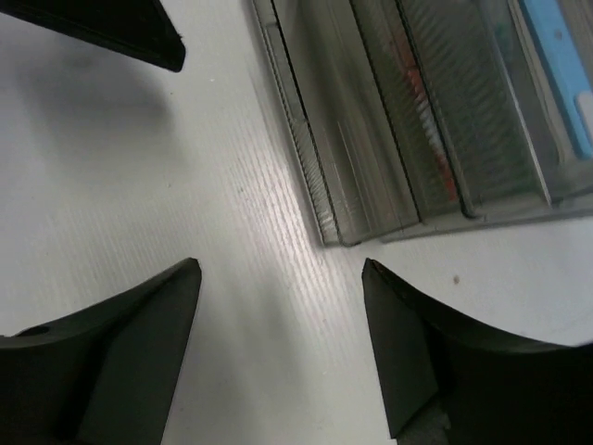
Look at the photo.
the red pen at pixel [422, 93] lateral offset from the jaws ... Right by 2.8 in
the light blue stick at pixel [559, 65] axial distance ahead of gripper ... 4.0 in
the drawers at pixel [389, 120] axial distance ahead of gripper ... 4.6 in
